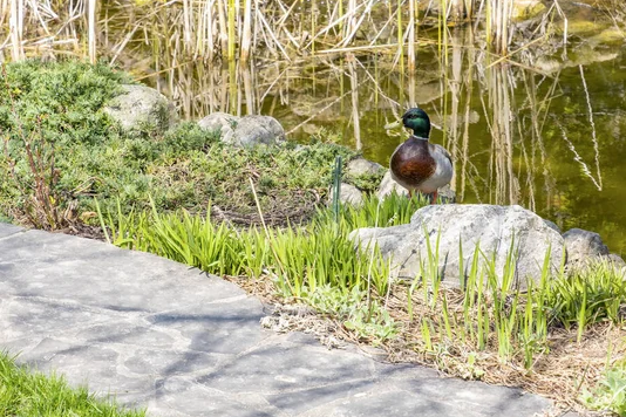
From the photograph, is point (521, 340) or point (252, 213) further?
point (252, 213)

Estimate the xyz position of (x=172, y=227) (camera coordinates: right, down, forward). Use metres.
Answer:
(-0.70, 0.10, 9.81)

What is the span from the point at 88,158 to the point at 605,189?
415 centimetres

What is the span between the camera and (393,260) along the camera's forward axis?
8976 mm

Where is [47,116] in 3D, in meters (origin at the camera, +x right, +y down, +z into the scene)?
(-1.94, -0.67, 14.42)

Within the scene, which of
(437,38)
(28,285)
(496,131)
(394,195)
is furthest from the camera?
(437,38)

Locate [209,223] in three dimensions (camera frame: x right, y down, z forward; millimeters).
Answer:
(-483, 68, 9182)

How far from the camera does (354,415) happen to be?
645 centimetres

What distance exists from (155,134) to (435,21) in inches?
419

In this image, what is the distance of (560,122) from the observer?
1797 centimetres

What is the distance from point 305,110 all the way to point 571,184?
15.0ft

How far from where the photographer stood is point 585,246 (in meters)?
10.5

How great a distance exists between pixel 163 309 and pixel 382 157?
8.52m

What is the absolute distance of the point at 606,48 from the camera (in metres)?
22.7

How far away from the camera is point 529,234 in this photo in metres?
8.93

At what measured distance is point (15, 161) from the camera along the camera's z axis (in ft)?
42.2

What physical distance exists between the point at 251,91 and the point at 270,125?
4649 millimetres

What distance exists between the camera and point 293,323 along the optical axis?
25.7 ft

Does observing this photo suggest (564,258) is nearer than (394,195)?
Yes

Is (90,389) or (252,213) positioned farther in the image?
(252,213)

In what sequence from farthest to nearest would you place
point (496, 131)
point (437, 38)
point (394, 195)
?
point (437, 38) > point (496, 131) > point (394, 195)

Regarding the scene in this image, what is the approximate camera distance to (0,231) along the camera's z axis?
967cm

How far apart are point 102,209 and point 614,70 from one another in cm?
1040
